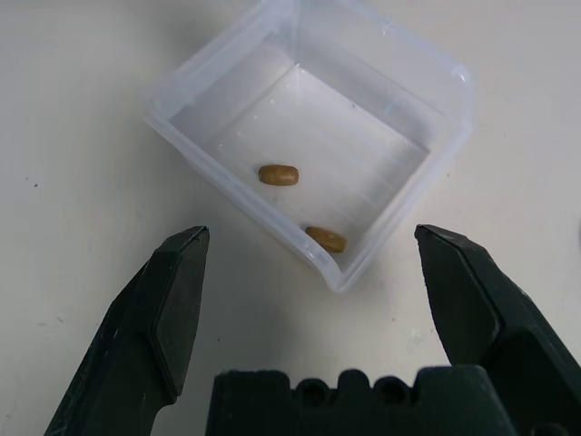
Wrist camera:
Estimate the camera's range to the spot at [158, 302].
8.7 centimetres from the camera.
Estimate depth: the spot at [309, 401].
I'd say 6.3 centimetres.
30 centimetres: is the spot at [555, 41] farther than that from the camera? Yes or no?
no
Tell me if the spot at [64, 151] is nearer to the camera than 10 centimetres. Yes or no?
no
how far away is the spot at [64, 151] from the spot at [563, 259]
That's roughly 24.7 centimetres.
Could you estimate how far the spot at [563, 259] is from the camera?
Estimated at 15.7 centimetres.
